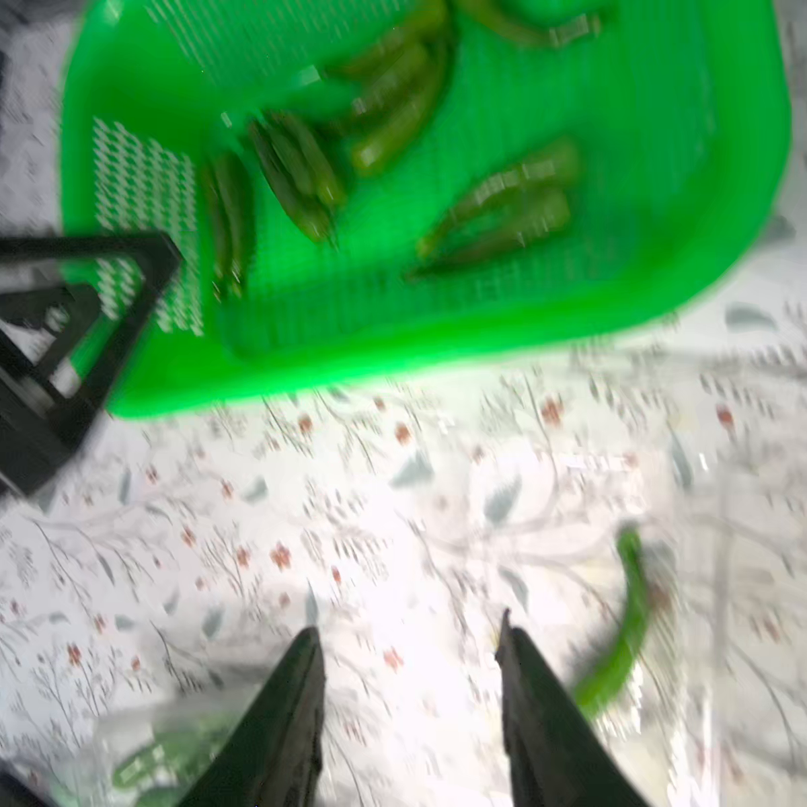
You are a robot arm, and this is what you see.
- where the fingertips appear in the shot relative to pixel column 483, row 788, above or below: above
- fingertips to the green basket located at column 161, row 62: 407 millimeters
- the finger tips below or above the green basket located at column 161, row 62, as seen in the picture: below
